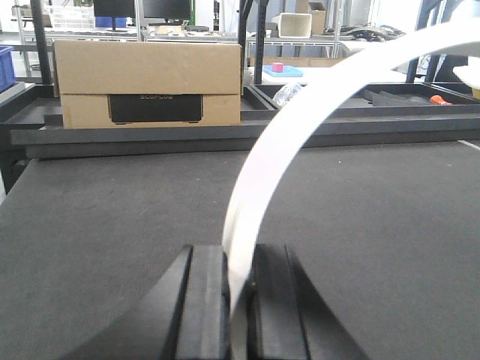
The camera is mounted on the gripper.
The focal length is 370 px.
Measured across, the large cardboard box at 115,84 comes to 208 mm.
From one end to the other, the large cardboard box at 115,84 is roughly 443 mm.
The depth of the large cardboard box at 115,84 is 916 mm.
